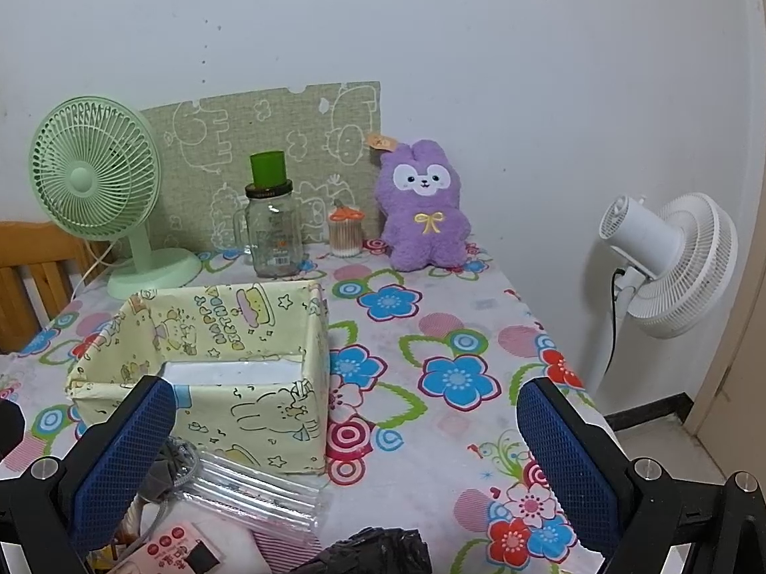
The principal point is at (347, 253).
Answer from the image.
> Could you estimate the x, y, z coordinates of the purple plush rabbit relative to the camera? I'd like them in cm, and the axes are x forward, y right, z down.
[61.2, 10.8, -11.1]
